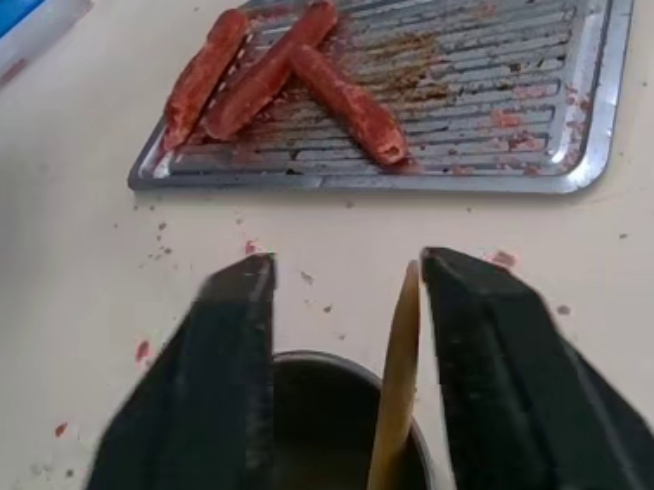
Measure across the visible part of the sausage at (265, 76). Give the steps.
Actual size ≈ 9.0 cm
Edge pixels: (208, 134), (334, 8)
Apparent size = √((334 − 208)² + (134 − 8)²) = 178 px
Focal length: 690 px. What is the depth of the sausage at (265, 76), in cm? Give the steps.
Distance = focal length × actual size ÷ apparent size = 690 × 9.0 ÷ 178 = 34.9 cm
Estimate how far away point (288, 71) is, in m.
0.332
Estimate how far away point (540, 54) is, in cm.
26.5
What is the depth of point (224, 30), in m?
0.375
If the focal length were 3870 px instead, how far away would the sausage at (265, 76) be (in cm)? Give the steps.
Distance = focal length × actual size ÷ apparent size = 3870 × 9.0 ÷ 178 = 195.7 cm
